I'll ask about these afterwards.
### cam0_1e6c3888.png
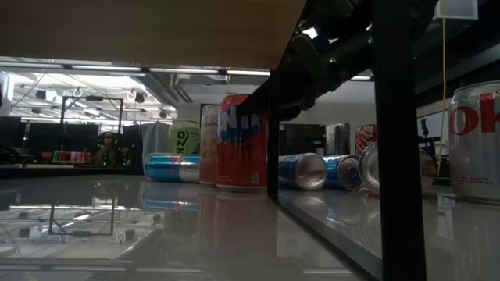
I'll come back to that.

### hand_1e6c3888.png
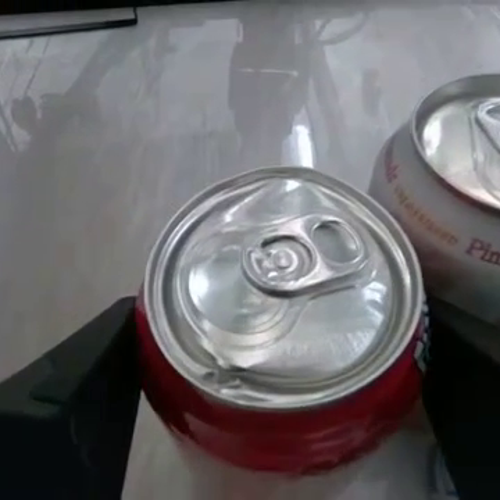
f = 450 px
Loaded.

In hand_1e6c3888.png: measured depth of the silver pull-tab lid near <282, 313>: 3.3 inches
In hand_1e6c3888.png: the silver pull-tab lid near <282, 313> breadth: 2.1 inches
